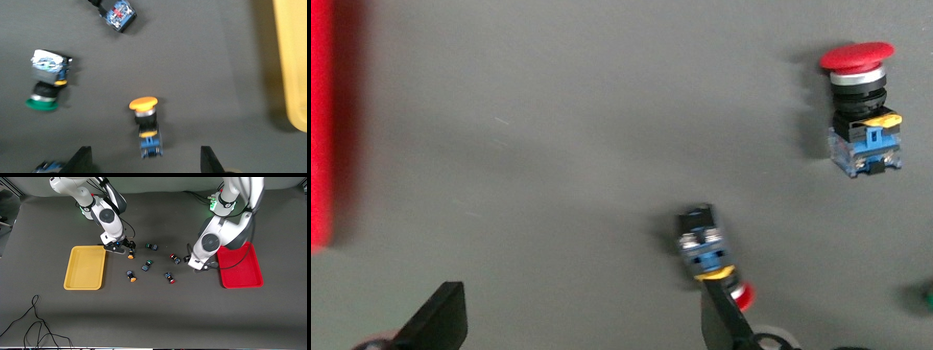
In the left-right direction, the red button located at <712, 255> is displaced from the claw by 82 millimetres to the right.
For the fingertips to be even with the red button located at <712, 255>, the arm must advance 119 millimetres.
